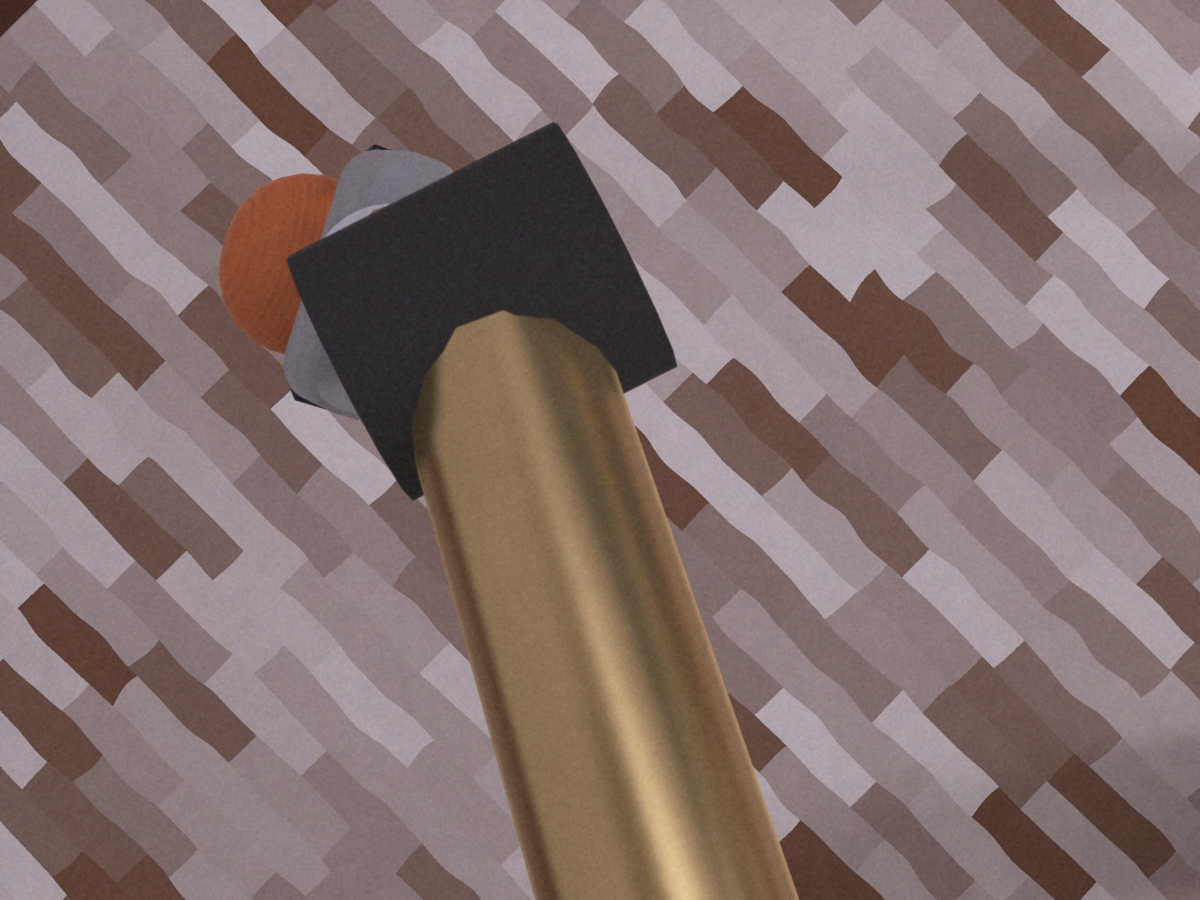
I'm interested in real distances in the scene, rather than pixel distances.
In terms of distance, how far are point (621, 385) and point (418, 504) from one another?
1.388 feet

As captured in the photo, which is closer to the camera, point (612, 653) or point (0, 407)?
point (612, 653)

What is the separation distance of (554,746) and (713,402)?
52.6cm

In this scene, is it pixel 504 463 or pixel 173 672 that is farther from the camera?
pixel 173 672

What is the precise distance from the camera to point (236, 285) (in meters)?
0.84

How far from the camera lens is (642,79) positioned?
3.530ft

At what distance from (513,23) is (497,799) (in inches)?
14.73

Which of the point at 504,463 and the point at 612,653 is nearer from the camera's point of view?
the point at 612,653

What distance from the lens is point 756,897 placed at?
53.4 centimetres

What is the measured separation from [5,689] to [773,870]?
61.7 centimetres

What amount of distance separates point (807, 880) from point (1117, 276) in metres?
0.33

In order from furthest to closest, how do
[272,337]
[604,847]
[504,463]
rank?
[272,337] → [504,463] → [604,847]

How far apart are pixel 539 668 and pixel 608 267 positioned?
124 mm

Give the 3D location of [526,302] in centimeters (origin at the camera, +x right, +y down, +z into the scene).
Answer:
(-2.1, -4.2, 62.9)

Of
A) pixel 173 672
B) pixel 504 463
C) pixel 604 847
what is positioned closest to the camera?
pixel 604 847

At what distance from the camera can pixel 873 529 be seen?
1069 millimetres

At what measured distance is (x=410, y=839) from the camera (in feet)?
3.49

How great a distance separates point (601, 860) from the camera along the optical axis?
0.54 m

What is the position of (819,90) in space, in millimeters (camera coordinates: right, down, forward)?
(106, -174, 1076)

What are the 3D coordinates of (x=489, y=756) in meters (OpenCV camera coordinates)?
(-0.053, 0.147, 1.066)

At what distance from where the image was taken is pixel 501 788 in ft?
3.50

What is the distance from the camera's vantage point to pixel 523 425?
60.7 cm

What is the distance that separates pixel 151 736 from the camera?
1.07m
